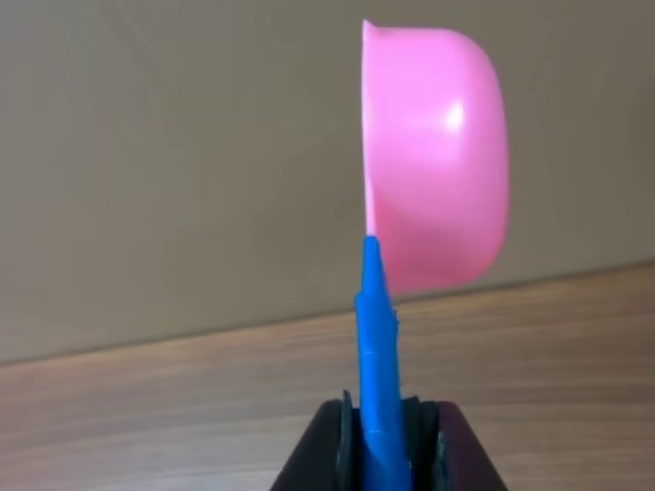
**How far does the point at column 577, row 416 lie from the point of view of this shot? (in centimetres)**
39.3 centimetres

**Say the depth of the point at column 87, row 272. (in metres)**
0.562 metres

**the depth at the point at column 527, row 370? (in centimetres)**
43.1 centimetres

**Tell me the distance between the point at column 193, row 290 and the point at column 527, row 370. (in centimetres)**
30.3 centimetres

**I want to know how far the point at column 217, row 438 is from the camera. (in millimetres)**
522 millimetres

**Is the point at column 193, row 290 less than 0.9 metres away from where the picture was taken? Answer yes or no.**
yes

